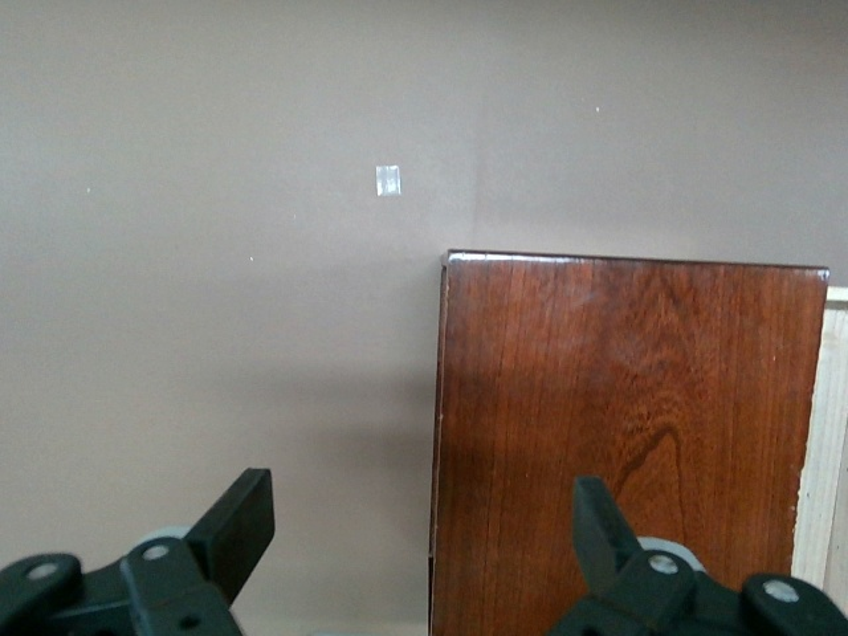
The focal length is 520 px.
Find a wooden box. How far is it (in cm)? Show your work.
Position in the image: (623, 424)
Endpoints: (435, 443), (803, 459)
Size in pixels = sqrt((803 - 435)^2 + (459 - 443)^2) = 368 px
Real size ≈ 25.7 cm
Distance = focal length * real size / size in pixels = 520 * 25.7 / 368 = 36.3 cm
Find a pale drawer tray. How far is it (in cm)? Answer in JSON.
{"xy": [824, 437], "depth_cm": 44.9}
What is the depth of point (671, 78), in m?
0.53
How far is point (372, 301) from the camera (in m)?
0.55
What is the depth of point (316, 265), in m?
0.55
